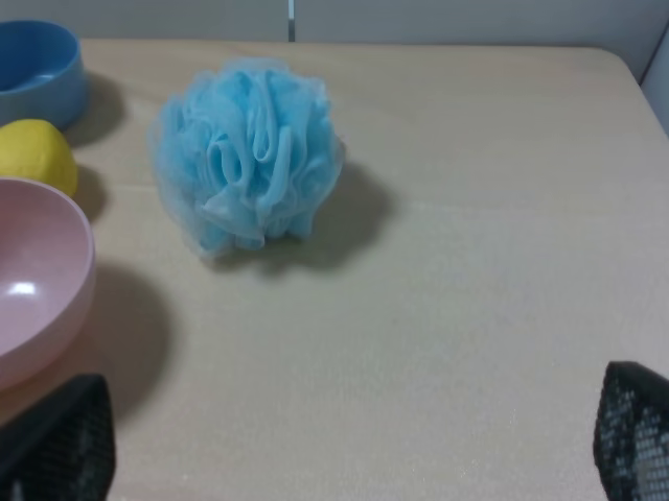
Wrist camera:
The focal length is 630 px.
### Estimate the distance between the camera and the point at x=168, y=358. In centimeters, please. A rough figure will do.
43 cm from the camera.

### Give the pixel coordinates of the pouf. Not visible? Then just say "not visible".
x=252, y=156

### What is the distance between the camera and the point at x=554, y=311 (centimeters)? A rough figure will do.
About 46 cm from the camera.

